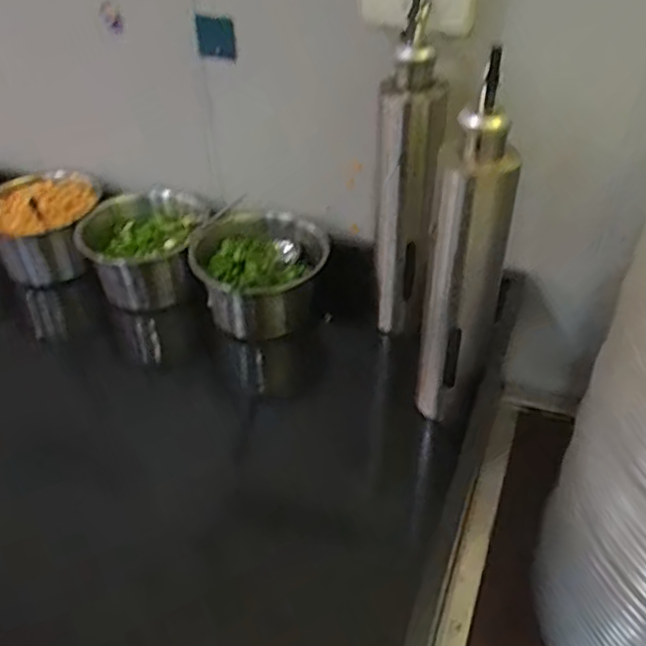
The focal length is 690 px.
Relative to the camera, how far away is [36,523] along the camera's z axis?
3.514ft

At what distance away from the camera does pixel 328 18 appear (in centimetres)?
78.4

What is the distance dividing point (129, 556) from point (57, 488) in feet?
0.56

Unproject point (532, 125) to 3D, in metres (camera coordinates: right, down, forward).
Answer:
(0.179, -0.168, 0.593)

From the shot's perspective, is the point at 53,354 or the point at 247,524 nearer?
the point at 53,354

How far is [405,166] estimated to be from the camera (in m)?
0.58

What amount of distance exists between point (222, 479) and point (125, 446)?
172mm

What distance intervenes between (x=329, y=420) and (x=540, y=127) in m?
0.61

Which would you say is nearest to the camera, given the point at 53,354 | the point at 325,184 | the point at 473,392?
the point at 473,392

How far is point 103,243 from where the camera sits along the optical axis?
0.75 m

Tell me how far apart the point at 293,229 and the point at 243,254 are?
0.06 metres

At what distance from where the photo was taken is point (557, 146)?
1.992ft

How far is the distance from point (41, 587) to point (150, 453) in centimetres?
27.1

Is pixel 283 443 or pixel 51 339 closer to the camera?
pixel 51 339

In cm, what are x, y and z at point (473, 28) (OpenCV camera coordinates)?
(11.7, -23.0, 54.2)

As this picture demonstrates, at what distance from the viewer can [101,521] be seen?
1112 mm

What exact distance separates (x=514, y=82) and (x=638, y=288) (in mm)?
233

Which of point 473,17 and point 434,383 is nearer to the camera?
point 473,17

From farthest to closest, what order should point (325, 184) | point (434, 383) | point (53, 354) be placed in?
point (325, 184) → point (53, 354) → point (434, 383)

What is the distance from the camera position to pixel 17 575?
1055 mm

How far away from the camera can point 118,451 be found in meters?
1.06

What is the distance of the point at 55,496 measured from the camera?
1066 mm

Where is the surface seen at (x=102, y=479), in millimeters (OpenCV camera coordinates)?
(-346, 245, 1081)
